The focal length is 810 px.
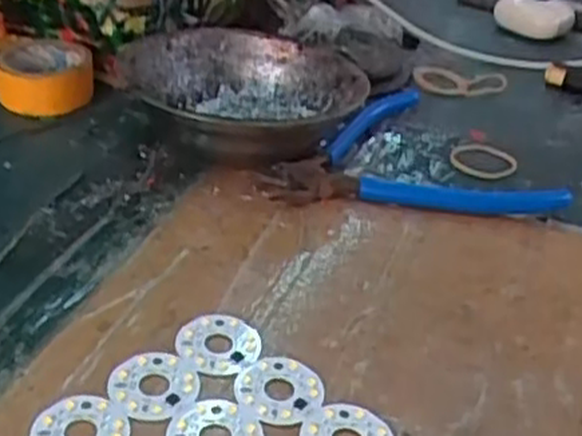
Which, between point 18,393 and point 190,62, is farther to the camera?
point 190,62

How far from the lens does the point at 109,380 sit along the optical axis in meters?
0.279

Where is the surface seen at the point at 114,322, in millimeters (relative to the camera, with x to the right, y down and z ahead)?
(-67, 40, 304)

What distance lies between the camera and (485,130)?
0.470 m

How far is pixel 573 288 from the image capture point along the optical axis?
35.0 cm

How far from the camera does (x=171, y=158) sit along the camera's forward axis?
16.39 inches

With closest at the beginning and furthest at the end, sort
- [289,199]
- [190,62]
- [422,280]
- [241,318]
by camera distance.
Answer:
[241,318], [422,280], [289,199], [190,62]

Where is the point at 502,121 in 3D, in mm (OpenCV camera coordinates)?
(126, -58, 489)

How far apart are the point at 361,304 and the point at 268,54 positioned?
0.647ft

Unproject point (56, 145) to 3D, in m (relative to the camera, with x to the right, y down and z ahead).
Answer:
(-0.123, -0.038, 0.421)

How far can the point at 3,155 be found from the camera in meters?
0.403

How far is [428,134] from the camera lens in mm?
464

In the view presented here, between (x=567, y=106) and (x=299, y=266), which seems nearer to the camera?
(x=299, y=266)

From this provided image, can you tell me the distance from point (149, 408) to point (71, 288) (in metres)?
0.078

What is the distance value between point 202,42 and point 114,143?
0.083 meters

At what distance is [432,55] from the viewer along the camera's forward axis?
0.546 meters

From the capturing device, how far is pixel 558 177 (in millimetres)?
437

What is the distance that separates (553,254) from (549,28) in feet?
0.938

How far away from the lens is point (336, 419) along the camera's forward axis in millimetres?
274

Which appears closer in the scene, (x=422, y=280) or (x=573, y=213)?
(x=422, y=280)

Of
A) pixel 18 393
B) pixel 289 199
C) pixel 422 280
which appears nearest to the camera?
pixel 18 393

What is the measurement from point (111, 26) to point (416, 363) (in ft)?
0.891

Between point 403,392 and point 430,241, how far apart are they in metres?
0.100
